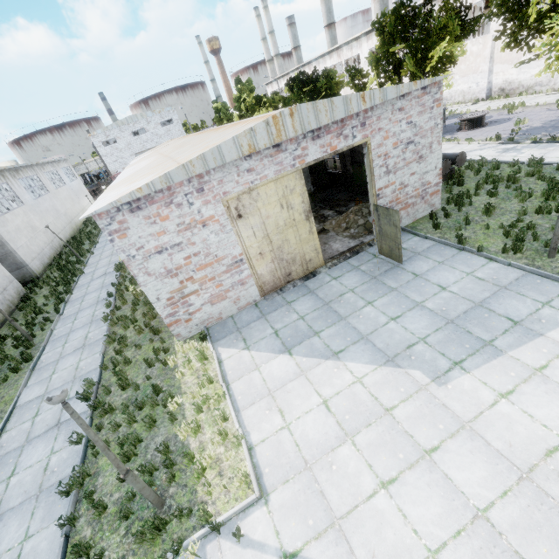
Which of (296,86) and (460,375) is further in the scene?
(296,86)

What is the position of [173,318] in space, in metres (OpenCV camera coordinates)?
(-3.66, 1.34, 9.65)

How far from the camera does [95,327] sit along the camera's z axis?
12883 mm

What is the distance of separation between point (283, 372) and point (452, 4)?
63.8 feet

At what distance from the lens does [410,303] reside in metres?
8.38

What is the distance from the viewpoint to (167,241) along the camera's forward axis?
28.1ft

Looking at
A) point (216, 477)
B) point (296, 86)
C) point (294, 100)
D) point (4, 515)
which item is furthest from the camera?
point (294, 100)

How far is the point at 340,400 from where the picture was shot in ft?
21.4

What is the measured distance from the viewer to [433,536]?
427 cm

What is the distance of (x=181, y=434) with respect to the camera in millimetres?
6707

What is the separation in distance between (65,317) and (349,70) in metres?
20.6

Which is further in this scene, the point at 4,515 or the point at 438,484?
the point at 4,515

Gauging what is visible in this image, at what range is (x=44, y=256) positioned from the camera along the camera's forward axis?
79.1 feet

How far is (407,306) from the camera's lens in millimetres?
8336

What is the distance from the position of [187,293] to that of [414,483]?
780 centimetres

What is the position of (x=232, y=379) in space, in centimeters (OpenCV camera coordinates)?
(-133, 285, 797)

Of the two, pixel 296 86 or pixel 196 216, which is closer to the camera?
pixel 196 216

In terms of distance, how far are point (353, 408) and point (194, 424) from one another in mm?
3807

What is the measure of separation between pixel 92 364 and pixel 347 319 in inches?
376

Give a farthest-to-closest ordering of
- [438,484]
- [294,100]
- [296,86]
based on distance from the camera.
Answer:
[294,100] > [296,86] > [438,484]

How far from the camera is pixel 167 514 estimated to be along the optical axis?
5.32m

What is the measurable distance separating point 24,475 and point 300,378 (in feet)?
25.3

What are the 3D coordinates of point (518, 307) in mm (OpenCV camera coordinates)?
(6150, 708, 7195)
